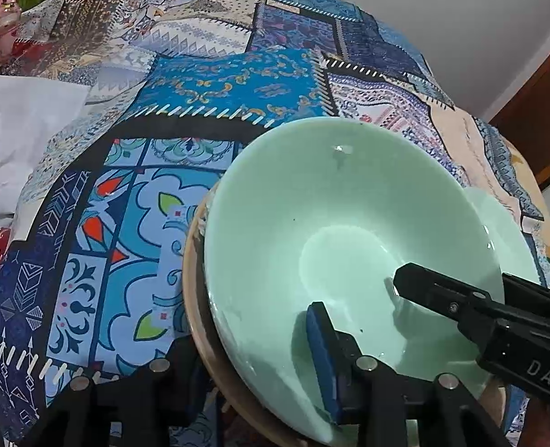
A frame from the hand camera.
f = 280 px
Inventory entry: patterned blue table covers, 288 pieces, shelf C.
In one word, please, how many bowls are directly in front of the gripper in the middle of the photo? One
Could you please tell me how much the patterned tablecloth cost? Can't tell from the photo
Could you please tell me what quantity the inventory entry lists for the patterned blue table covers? 288 pieces
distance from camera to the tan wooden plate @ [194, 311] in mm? 84 millimetres
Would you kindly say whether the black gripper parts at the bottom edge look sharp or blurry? Somewhat blurry
